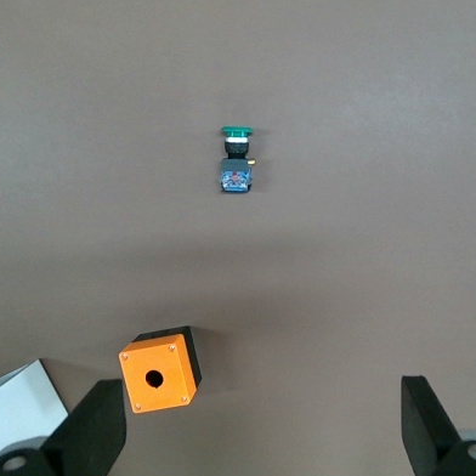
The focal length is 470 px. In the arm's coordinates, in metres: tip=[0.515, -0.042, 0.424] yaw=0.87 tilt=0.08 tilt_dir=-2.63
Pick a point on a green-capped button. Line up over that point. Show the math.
Green-capped button: at (237, 156)
Where the gripper would land: (307, 231)
Offset right in the image ≈ -0.084 m
Offset up in the image ≈ 0.094 m
Image right, in the arm's axes = (cos(yaw), sin(yaw)) = (cos(0.87), sin(0.87)) = (0.645, 0.764)
Image up, in the arm's axes = (-sin(yaw), cos(yaw)) = (-0.764, 0.645)
Move = offset right × image right + offset up × image up = -0.084 × (0.645, 0.764) + 0.094 × (-0.764, 0.645) = (-0.126, -0.004) m
Target = tip + move = (0.515, -0.042) + (-0.126, -0.004) = (0.389, -0.046) m
Length of the move = √((-0.126)² + (-0.004)²) = 0.126 m
Already lined up (within 0.02 m)? 0.126 ≥ 0.02, so no
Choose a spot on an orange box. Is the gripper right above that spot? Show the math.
Orange box: at (159, 370)
Where the gripper would land: (307, 231)
Offset right in the image ≈ -0.175 m
Offset up in the image ≈ -0.159 m
Image right, in the arm's axes = (cos(yaw), sin(yaw)) = (cos(0.87), sin(0.87)) = (0.645, 0.764)
Image up, in the arm's axes = (-sin(yaw), cos(yaw)) = (-0.764, 0.645)
Move = offset right × image right + offset up × image up = -0.175 × (0.645, 0.764) + (-0.159) × (-0.764, 0.645) = (0.009, -0.236) m
Target = tip + move = (0.515, -0.042) + (0.009, -0.236) = (0.524, -0.278) m
Length of the move = √(0.009² + (-0.236)²) = 0.236 m
Lined up (within 0.02 m)? 0.236 ≥ 0.02, so no
